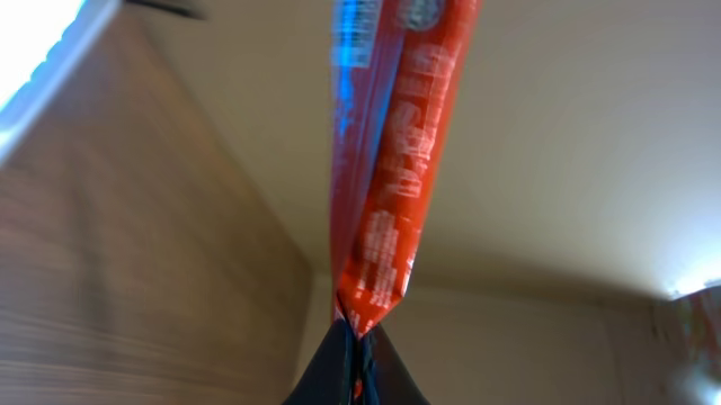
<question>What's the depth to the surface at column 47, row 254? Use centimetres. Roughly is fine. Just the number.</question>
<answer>24</answer>
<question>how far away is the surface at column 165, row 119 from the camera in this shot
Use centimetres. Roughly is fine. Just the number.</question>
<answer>34</answer>
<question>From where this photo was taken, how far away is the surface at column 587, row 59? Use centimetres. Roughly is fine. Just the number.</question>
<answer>25</answer>
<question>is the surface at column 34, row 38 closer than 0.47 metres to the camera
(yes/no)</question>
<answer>yes</answer>
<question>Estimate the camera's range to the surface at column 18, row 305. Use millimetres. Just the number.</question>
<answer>222</answer>
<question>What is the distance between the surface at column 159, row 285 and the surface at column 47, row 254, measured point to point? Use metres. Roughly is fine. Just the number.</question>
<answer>0.12</answer>
